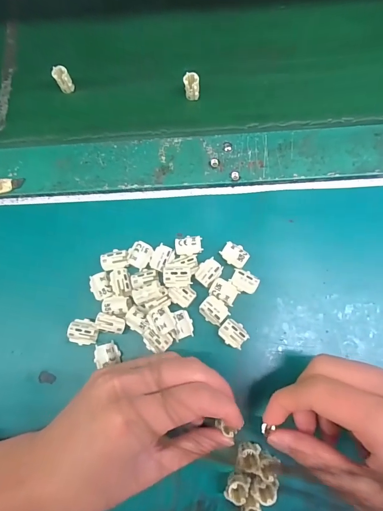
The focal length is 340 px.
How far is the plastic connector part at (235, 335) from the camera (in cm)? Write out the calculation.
Endpoints: (221, 324), (244, 342)
Real size ≈ 2.3 cm
Apparent size = √((244 - 221)² + (342 - 324)²) = 29 px
Depth = focal length · real size / apparent size = 340 · 2.3 / 29 = 27.0 cm
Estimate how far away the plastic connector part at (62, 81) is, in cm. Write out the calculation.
Endpoints: (55, 65), (70, 93)
Real size ≈ 3.0 cm
Apparent size = √((70 - 55)² + (93 - 65)²) = 32 px
Depth = focal length · real size / apparent size = 340 · 3.0 / 32 = 31.9 cm
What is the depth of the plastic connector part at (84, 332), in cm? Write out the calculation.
Endpoints: (66, 332), (98, 332)
Real size ≈ 2.6 cm
Apparent size = 98 - 66 = 32 px
Depth = focal length · real size / apparent size = 340 · 2.6 / 32 = 27.6 cm
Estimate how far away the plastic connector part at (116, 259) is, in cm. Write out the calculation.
Endpoints: (99, 260), (128, 260)
Real size ≈ 2.4 cm
Apparent size = 128 - 99 = 29 px
Depth = focal length · real size / apparent size = 340 · 2.4 / 29 = 28.1 cm
